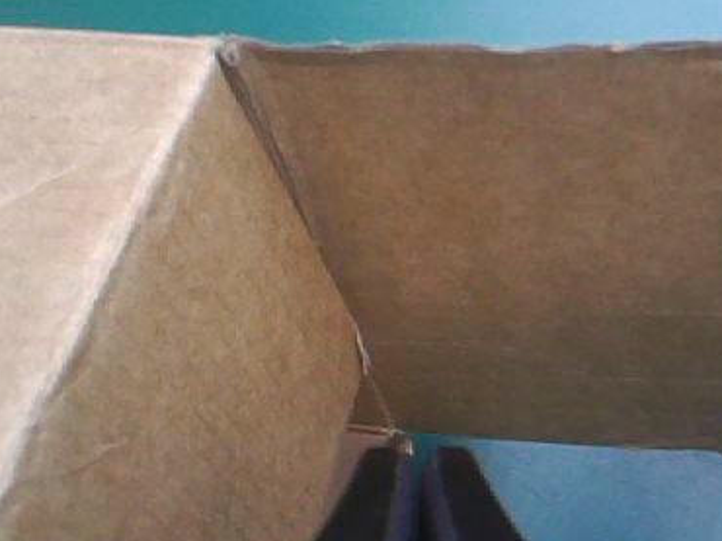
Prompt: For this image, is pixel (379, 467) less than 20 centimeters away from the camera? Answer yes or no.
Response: yes

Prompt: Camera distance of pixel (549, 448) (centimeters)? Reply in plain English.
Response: Pixel (549, 448) appears at a camera distance of 29.8 centimeters.

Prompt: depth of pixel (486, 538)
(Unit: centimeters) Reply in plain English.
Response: The camera sees pixel (486, 538) at a depth of 9.4 centimeters.

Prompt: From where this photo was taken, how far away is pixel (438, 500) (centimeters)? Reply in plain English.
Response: Seen from the camera, pixel (438, 500) lies at a depth of 10.3 centimeters.

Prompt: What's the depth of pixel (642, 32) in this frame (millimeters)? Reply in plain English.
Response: The camera is separated from pixel (642, 32) by 321 millimeters.

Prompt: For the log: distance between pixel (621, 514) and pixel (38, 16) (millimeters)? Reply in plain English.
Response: The estimated distance from pixel (38, 16) to pixel (621, 514) is 279 millimeters.

